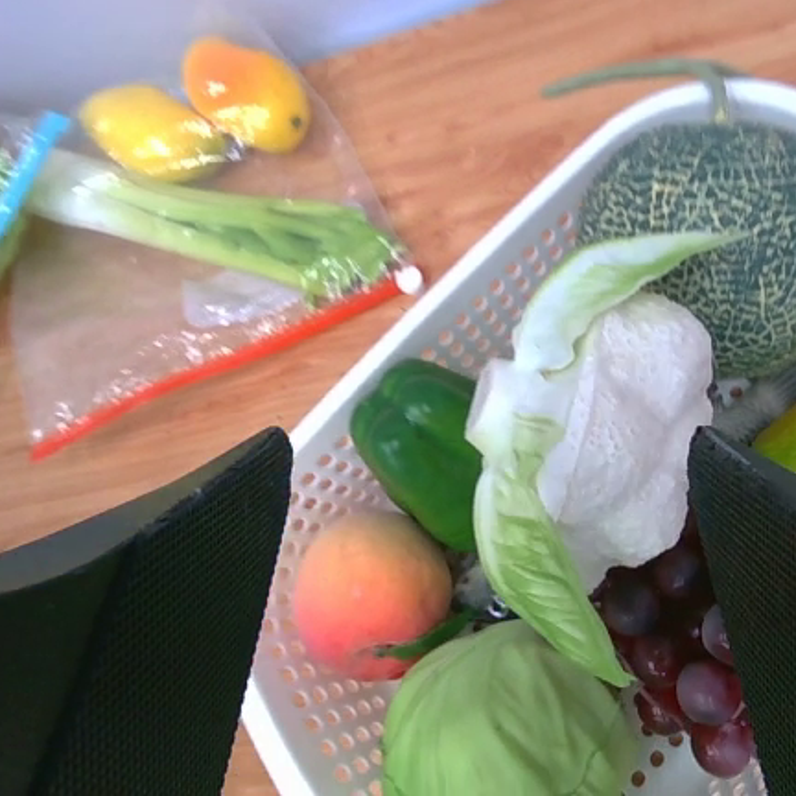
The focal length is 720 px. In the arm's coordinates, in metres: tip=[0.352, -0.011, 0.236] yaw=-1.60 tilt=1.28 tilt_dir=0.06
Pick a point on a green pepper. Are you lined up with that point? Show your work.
Green pepper: at (408, 426)
Where the gripper would land if lowered vertically: (565, 512)
Error right in the image: about -0.074 m
Error up in the image: about 0.048 m
Image right, in the arm's axes = (cos(yaw), sin(yaw)) = (cos(-1.60), sin(-1.60)) = (-0.029, -1.000)
Image up, in the arm's axes = (-sin(yaw), cos(yaw)) = (1.000, -0.029)
Move = error right * image right + error up * image up = -0.074 * (-0.029, -1.000) + 0.048 * (1.000, -0.029) = (0.050, 0.073) m
Goal = tip + move = (0.352, -0.011) + (0.050, 0.073) = (0.402, 0.062) m
Distance to move = sqrt(0.050^2 + 0.073^2) = 0.088 m
Lined up (within 0.02 m)? 0.088 >= 0.02, so no
